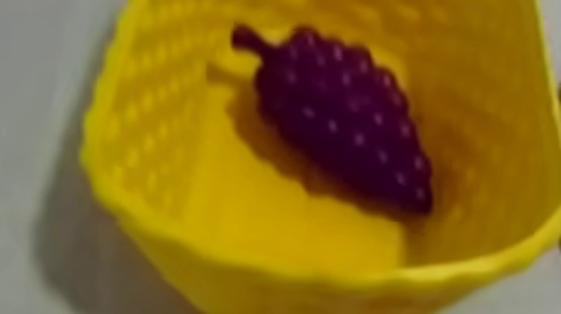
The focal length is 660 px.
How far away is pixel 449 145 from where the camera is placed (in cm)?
36.6

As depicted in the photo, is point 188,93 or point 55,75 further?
point 55,75

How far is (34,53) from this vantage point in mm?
411

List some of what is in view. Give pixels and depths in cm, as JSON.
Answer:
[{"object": "basket", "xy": [343, 296], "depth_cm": 22.4}]

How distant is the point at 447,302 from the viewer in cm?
24.8

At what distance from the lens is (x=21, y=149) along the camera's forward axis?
1.213 feet

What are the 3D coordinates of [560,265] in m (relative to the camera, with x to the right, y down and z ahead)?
(0.163, 0.060, 0.355)

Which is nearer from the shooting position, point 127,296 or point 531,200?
point 531,200

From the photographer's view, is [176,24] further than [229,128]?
No

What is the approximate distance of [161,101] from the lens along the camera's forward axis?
0.328m

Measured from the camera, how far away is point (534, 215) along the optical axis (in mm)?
259

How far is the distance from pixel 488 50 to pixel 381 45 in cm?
8.8

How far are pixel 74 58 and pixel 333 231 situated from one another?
0.654 ft

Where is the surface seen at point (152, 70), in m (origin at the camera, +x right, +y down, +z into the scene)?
(-0.062, -0.043, 0.319)

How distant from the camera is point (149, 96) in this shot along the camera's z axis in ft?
1.036

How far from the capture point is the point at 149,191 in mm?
306

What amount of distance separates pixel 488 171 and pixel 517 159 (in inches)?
1.10

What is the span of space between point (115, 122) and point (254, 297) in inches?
3.59
